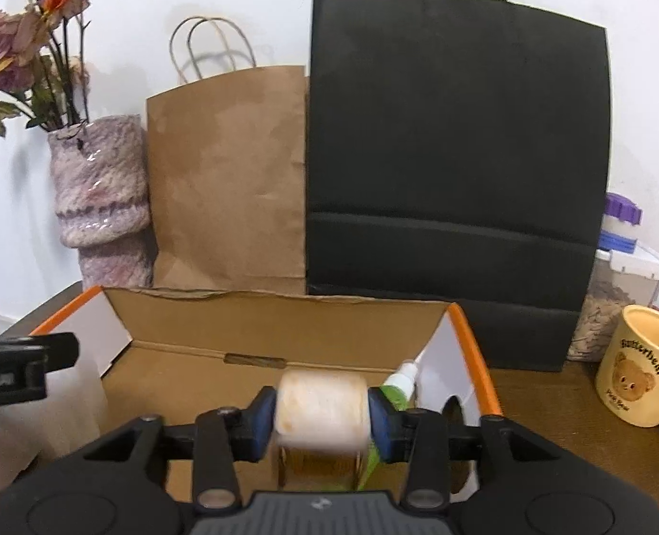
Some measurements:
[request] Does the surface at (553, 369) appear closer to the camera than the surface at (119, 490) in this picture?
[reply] Nope
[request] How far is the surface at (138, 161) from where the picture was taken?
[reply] 37.3 cm
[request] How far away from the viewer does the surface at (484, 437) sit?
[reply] 7.4 cm
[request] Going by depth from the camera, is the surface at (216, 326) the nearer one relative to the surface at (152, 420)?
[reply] Nope
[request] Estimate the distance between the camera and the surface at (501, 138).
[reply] 23.7 cm
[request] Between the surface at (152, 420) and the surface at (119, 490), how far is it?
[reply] 3.3 cm
